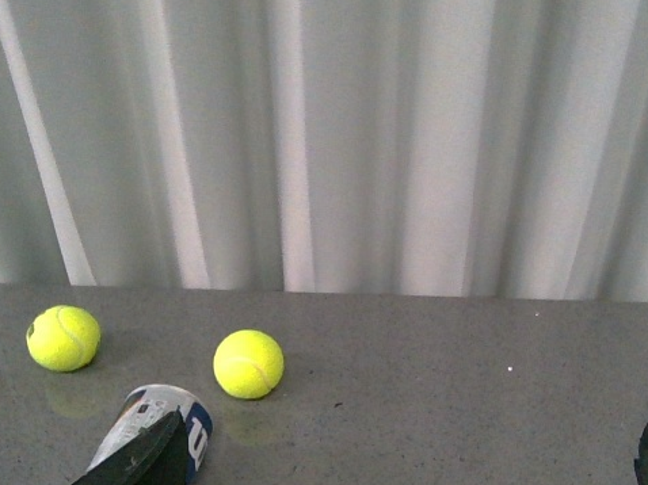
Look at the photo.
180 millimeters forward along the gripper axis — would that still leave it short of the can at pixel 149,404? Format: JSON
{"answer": true}
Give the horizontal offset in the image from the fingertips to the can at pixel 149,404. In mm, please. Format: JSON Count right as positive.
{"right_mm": -173}
